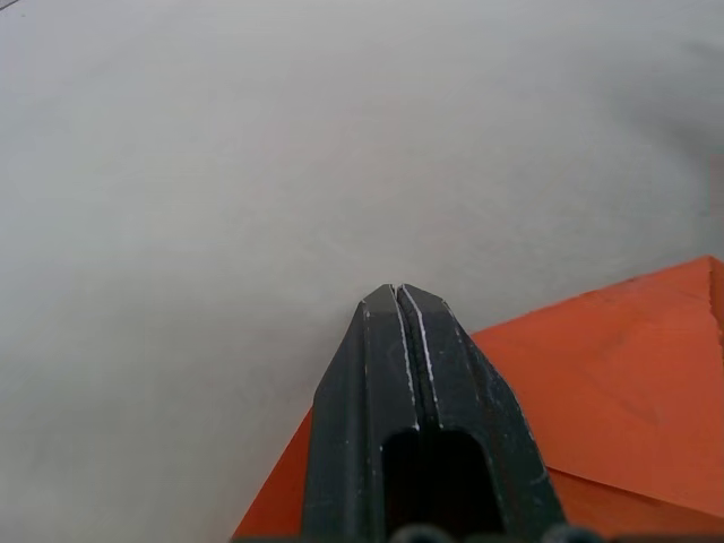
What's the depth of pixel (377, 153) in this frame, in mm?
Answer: 132
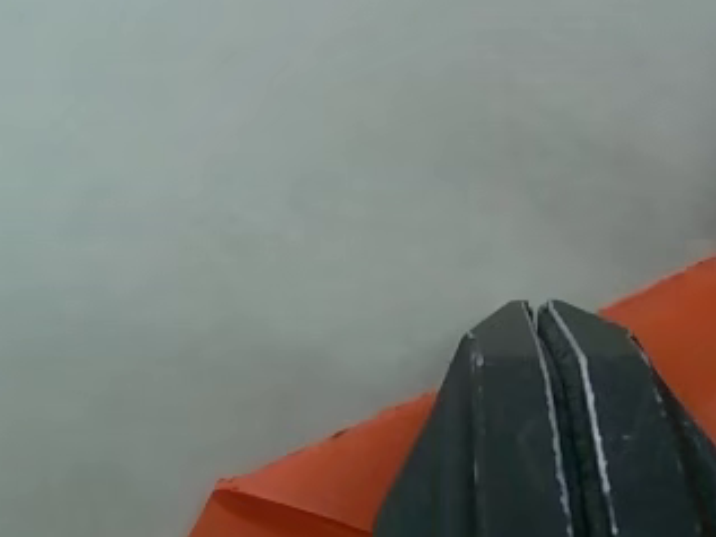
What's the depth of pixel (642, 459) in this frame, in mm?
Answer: 64
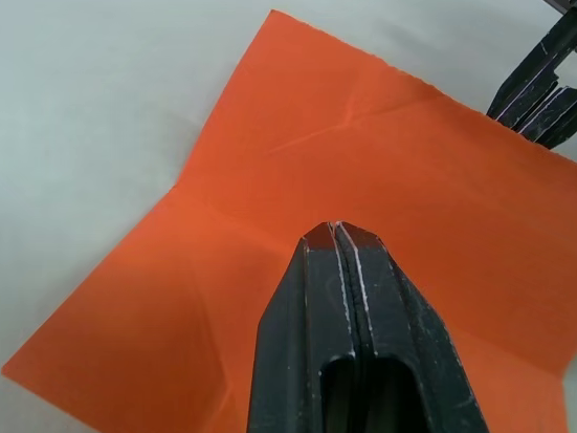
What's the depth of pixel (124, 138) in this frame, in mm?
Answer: 139
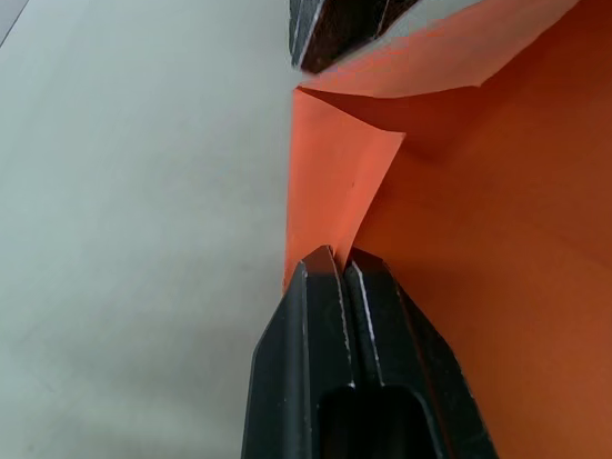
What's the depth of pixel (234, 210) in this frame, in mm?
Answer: 125
